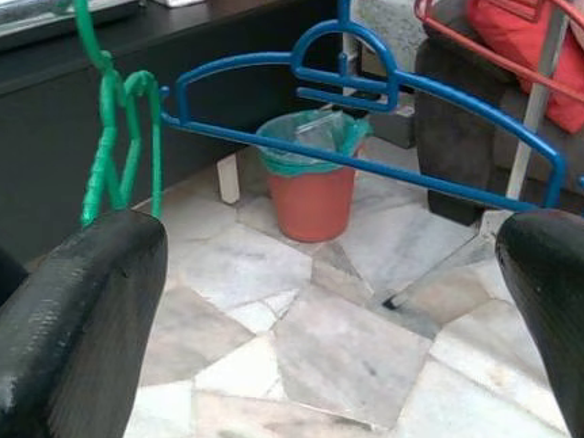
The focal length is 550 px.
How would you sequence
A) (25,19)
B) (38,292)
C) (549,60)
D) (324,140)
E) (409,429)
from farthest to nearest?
(324,140) → (409,429) → (549,60) → (25,19) → (38,292)

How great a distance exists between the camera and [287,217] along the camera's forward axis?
1.348 meters

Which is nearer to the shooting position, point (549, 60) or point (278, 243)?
point (549, 60)

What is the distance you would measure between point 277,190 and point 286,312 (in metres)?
0.302

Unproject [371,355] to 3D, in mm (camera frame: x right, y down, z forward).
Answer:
(159, 270, 1085)

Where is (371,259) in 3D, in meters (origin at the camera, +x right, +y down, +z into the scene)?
(0.194, 0.097, 1.318)

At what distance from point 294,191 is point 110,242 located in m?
1.204

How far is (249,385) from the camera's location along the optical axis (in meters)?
1.040

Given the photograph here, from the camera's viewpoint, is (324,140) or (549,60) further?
(324,140)

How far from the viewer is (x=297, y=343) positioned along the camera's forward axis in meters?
1.118

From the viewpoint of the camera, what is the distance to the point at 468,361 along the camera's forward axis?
1.065 meters

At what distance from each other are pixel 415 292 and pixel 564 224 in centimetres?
109.5

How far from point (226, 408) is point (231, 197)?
65.2 cm

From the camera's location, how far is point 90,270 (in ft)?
0.232

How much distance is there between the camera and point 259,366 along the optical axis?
42.35 inches

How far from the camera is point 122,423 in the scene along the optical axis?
86 mm

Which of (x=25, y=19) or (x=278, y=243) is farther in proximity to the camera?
(x=278, y=243)

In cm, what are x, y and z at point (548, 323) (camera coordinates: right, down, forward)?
(4.0, 1.6, 8.5)

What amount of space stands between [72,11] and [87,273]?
200 mm

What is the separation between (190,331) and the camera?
115.3 centimetres

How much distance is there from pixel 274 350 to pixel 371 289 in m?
0.271

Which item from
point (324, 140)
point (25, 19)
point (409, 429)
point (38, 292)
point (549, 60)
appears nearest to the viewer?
point (38, 292)

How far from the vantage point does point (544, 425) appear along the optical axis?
0.951 meters
